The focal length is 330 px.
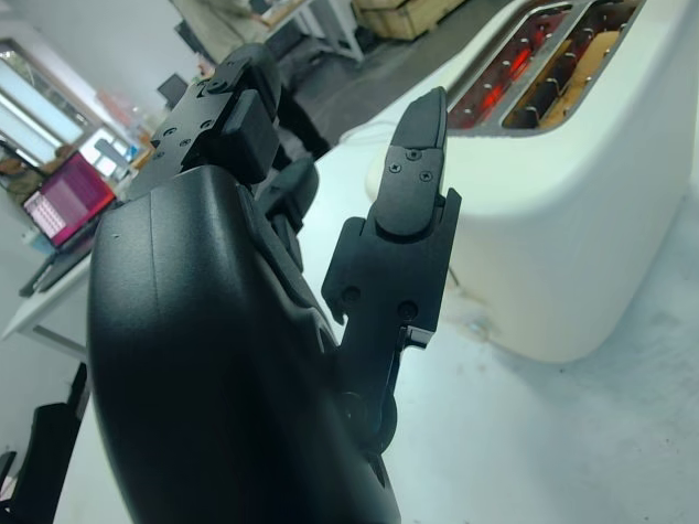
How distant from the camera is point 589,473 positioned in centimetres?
18.8

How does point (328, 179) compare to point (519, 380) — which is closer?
point (519, 380)

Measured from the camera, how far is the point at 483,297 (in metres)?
0.187

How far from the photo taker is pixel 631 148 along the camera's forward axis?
14.5 centimetres

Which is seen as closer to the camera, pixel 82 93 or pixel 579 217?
pixel 579 217

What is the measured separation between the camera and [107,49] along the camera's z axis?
2857 mm

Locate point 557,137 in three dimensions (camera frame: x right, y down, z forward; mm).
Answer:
(86, -52, 136)

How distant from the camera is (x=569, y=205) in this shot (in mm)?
130

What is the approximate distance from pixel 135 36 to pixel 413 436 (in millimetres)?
3868

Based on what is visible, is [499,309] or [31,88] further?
[31,88]

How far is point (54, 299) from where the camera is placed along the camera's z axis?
3.071 ft

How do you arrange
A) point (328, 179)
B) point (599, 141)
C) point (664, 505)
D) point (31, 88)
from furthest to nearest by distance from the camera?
point (31, 88)
point (328, 179)
point (664, 505)
point (599, 141)

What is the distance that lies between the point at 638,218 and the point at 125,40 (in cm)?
394.5

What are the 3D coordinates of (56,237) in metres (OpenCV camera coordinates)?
(-1.007, -0.083, 1.092)

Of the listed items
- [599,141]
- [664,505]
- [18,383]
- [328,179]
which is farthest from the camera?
[18,383]

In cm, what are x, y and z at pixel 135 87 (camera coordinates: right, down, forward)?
(-205.9, -167.3, 303.9)

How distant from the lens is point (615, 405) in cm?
20.0

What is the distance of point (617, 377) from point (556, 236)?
0.136 metres

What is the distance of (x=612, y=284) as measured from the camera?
0.191 m

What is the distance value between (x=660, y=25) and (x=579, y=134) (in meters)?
0.075

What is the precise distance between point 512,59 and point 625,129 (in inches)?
4.46

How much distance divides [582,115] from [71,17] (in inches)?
165.41

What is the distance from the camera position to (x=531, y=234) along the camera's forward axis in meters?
0.135
